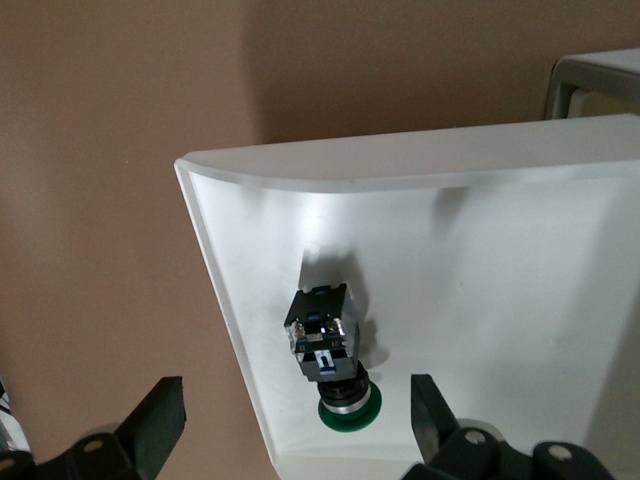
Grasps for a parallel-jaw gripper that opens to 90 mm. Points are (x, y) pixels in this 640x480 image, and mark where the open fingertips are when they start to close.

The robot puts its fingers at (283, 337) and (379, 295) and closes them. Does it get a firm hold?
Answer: Yes

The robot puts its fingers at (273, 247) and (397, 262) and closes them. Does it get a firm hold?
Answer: No

